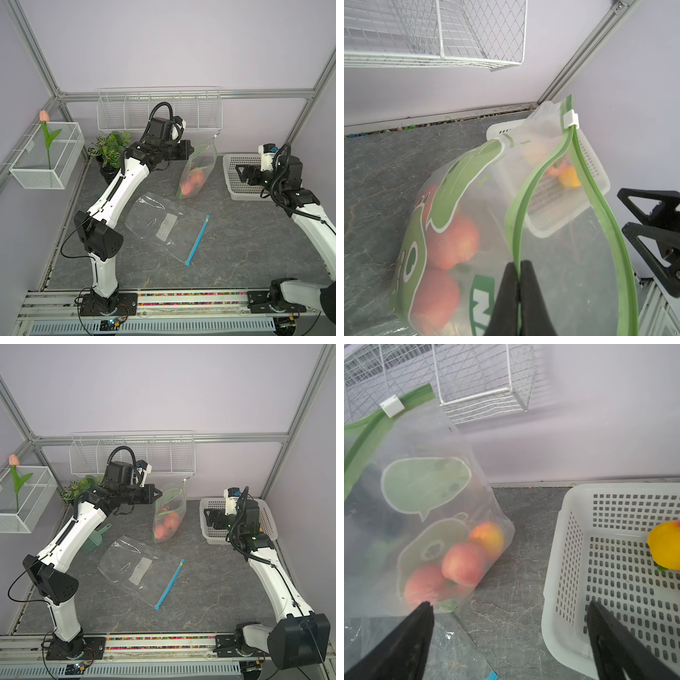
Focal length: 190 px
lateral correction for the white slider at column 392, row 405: left
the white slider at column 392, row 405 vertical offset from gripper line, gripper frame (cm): up: 9
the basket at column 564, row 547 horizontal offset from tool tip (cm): right: 9
